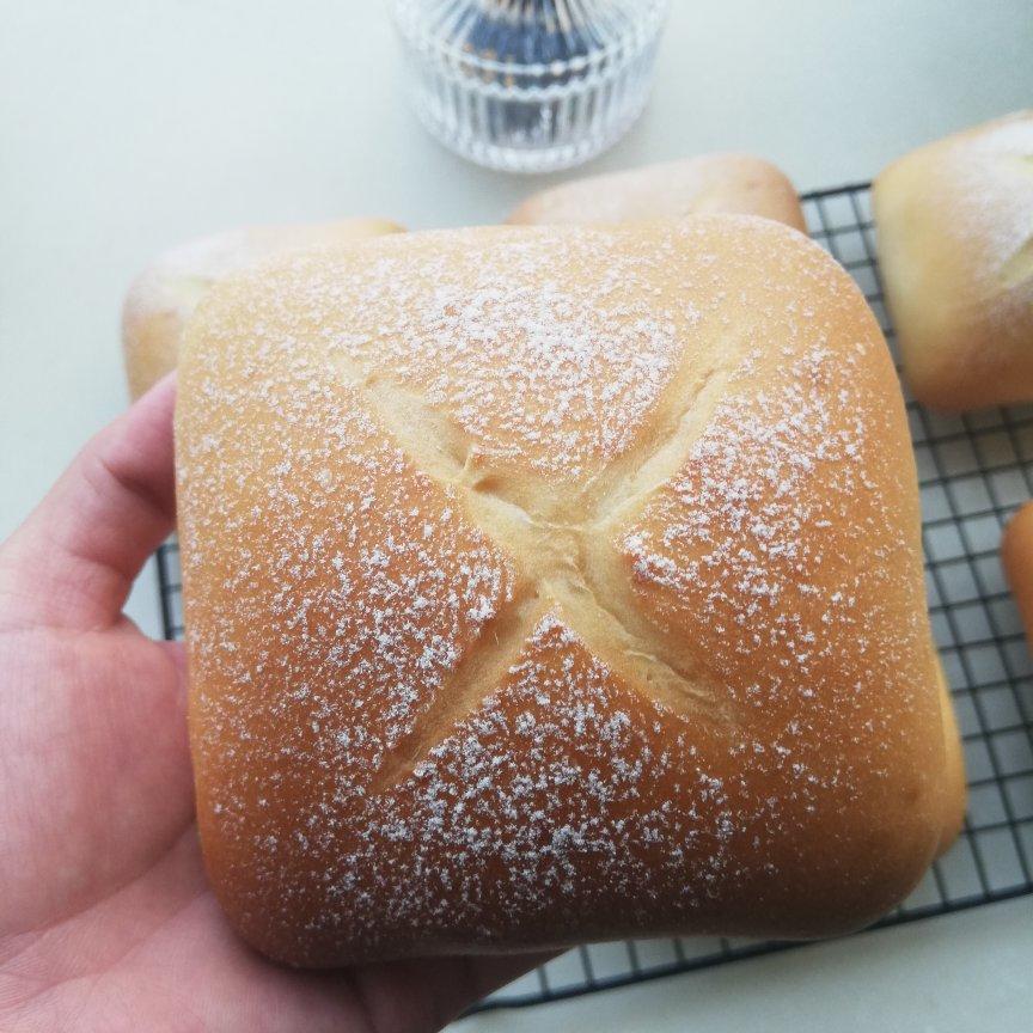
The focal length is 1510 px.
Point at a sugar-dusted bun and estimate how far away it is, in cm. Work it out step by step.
Pixel: (554, 592)
Edge pixels: (177, 490), (942, 700)
Apparent span = √((942 − 177)² + (700 − 490)²) = 793 px
Actual span ≈ 11.3 cm
Depth = focal length × actual span ÷ apparent span = 1510 × 11.3 ÷ 793 = 21.5 cm
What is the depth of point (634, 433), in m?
0.212
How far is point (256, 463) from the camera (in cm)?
22.0
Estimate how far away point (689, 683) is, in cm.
21.1
